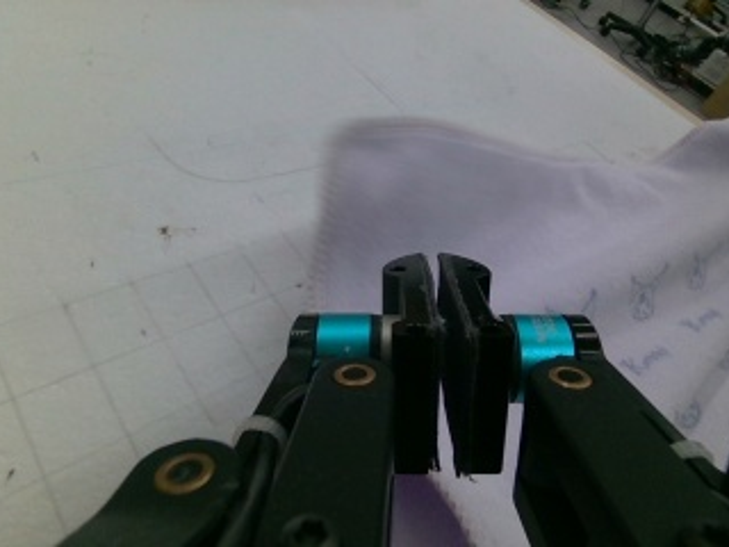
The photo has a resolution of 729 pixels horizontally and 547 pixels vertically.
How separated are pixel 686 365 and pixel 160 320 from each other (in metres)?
0.212

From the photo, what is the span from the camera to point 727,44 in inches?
117.42

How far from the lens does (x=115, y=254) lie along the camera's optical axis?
6.66 inches

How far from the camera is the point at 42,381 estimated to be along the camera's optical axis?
0.446 feet

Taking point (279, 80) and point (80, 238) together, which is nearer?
point (80, 238)

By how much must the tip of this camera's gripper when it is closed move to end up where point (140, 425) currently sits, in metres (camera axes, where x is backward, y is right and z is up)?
(-0.023, -0.075, -0.034)

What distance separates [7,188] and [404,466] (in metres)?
0.170

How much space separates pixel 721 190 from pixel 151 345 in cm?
30.8

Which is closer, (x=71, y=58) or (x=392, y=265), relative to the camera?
(x=392, y=265)

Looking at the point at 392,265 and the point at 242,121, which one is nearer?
the point at 392,265

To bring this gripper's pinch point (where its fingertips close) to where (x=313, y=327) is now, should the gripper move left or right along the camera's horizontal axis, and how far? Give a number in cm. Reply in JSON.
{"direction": "left", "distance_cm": 2.3}

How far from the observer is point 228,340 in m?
0.161

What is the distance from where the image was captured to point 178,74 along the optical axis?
0.249 m

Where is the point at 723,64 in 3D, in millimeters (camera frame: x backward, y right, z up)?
(-2818, 2121, 1233)

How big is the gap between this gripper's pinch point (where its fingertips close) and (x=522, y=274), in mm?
111

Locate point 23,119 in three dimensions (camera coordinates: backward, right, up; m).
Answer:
(-0.197, -0.133, 0.060)

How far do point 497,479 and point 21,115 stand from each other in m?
0.222

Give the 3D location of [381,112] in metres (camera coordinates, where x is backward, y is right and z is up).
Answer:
(-0.286, 0.010, 0.093)

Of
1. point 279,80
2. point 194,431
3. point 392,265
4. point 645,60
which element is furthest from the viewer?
point 645,60

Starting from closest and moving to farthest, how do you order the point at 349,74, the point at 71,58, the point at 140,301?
the point at 140,301 < the point at 71,58 < the point at 349,74

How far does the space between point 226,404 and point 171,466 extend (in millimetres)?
94

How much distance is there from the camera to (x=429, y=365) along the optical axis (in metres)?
0.080

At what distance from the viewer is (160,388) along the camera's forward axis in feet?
0.474

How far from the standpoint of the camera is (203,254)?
0.593 feet

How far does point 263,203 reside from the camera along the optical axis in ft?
0.679

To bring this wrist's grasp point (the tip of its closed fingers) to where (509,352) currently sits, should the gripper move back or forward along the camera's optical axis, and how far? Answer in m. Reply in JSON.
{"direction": "back", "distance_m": 0.035}

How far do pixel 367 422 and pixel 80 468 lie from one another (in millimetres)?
100
